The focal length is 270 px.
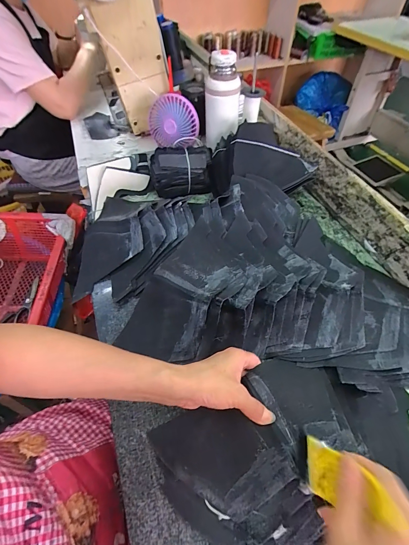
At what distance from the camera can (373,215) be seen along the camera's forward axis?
510mm

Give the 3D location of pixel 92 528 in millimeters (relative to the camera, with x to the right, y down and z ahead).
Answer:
(-130, 298, 318)

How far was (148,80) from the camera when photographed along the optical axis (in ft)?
2.112

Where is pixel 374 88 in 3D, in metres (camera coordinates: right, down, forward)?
(0.933, -1.013, 1.506)

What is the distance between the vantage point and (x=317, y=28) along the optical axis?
4.425ft

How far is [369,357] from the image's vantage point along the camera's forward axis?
1.253ft

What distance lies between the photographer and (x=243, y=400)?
290mm

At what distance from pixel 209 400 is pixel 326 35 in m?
1.768

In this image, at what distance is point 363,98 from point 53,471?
2041 millimetres

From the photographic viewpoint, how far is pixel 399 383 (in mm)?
383

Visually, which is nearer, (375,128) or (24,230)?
(24,230)

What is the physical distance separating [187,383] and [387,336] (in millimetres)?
308

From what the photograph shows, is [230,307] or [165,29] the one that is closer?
[230,307]

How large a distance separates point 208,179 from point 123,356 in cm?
45.6

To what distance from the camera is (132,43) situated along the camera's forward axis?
1.748 ft

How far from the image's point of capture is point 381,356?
1.256ft

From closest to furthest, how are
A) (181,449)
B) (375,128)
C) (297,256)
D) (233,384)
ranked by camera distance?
(233,384)
(181,449)
(297,256)
(375,128)

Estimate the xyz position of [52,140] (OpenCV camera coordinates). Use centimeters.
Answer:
(-47.2, -40.9, 84.9)

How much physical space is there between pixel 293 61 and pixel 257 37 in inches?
8.85

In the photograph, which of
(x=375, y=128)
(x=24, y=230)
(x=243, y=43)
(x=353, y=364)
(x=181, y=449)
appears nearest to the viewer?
(x=181, y=449)

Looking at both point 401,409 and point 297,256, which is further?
point 297,256

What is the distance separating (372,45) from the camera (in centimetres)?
136.4

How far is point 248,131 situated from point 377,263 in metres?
0.371
